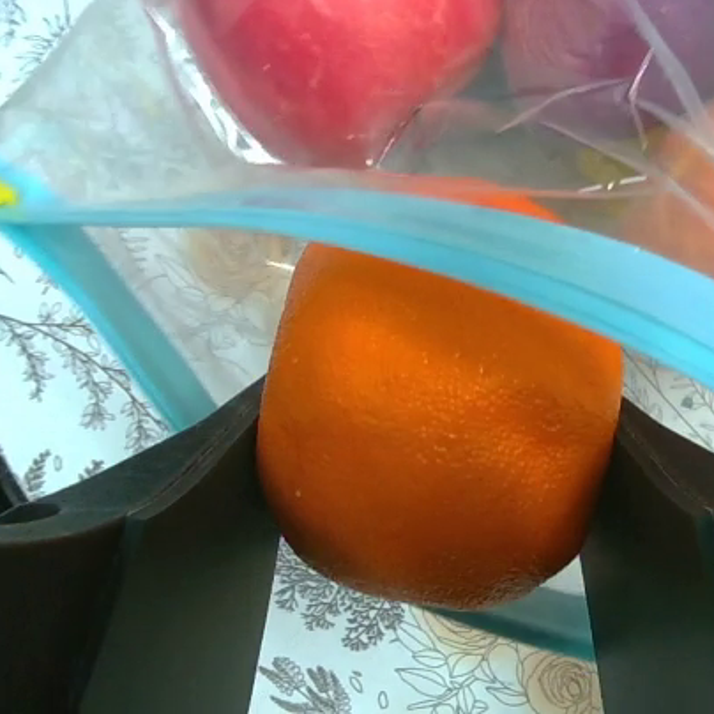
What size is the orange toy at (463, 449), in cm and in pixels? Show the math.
True size: about 5.4 cm
Opposite edges: (264, 396), (599, 486)
Size in the image = sqrt((599 - 264)^2 + (486 - 396)^2) = 347 px
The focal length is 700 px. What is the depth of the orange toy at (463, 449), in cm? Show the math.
Depth = focal length * true size / size in the image = 700 * 5.4 / 347 = 10.9 cm
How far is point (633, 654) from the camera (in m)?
0.10
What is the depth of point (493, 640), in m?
0.23
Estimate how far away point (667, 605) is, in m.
0.08
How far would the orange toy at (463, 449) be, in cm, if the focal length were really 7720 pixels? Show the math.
Depth = focal length * true size / size in the image = 7720 * 5.4 / 347 = 120.1 cm
